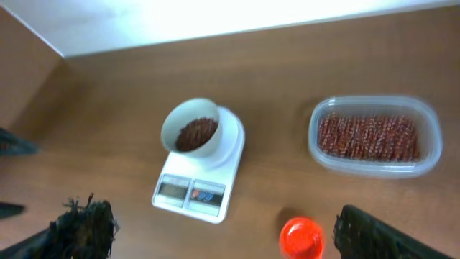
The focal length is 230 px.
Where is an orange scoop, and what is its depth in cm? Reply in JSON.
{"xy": [300, 237], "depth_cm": 33.4}
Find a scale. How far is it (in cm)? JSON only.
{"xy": [194, 188], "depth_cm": 43.6}
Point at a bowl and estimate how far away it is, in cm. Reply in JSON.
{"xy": [198, 108], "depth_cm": 47.5}
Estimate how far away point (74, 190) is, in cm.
56.2
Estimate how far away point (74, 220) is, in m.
0.071
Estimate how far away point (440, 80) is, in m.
0.412
